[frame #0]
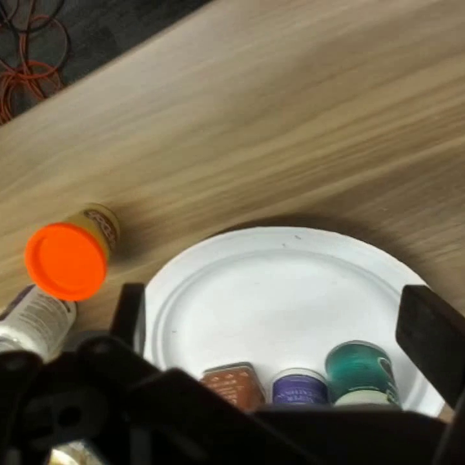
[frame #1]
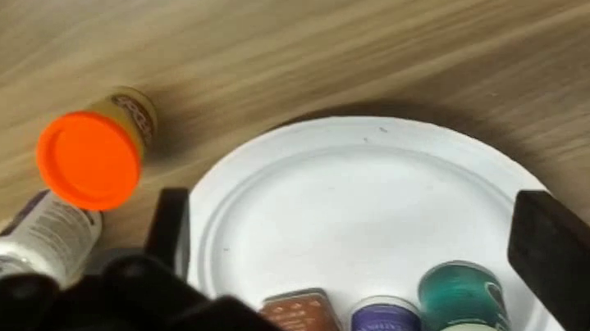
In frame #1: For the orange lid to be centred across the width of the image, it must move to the right.
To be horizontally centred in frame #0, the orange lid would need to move right.
